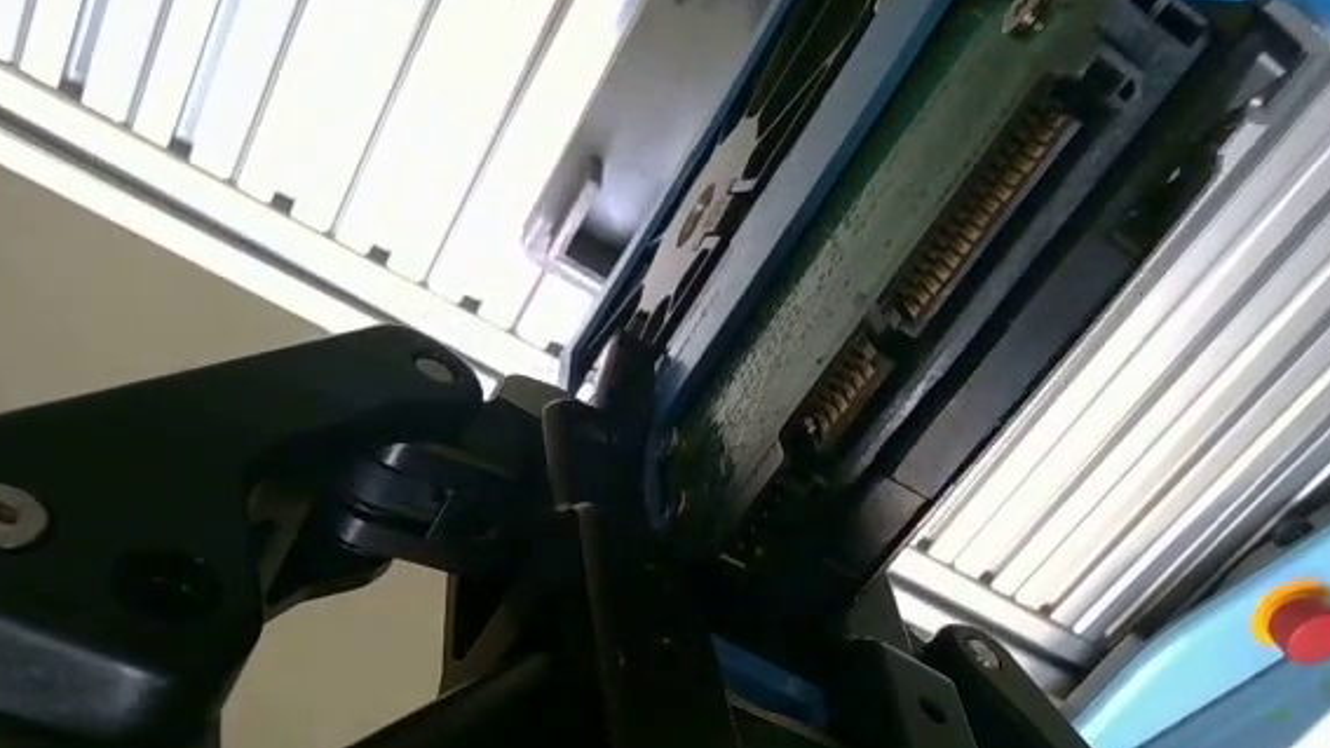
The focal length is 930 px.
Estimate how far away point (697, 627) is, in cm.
9.1
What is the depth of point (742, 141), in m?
0.169
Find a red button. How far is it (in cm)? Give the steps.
Location: (1307, 629)
Opposite edges: (1296, 601), (1325, 660)
Size in pixels = sqrt((1325 - 1296)**2 + (660 - 601)**2) = 66 px
Real size ~ 2.8 cm
Distance from the camera = focal length * real size / size in pixels = 930 * 2.8 / 66 = 39.5 cm
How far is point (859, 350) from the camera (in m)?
0.104
